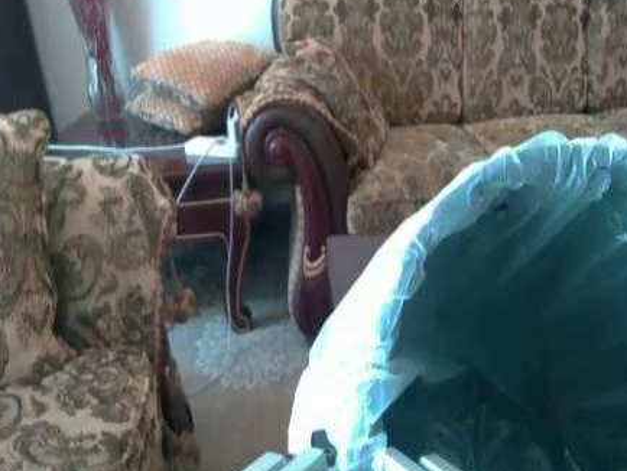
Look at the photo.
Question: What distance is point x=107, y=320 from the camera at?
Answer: 95.1 cm

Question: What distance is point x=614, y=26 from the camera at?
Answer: 193.9 cm

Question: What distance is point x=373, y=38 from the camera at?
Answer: 193.1 cm

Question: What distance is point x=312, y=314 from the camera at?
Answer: 157.9 cm

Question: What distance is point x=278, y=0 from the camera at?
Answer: 198.1 cm

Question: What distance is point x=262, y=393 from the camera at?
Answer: 149.6 cm

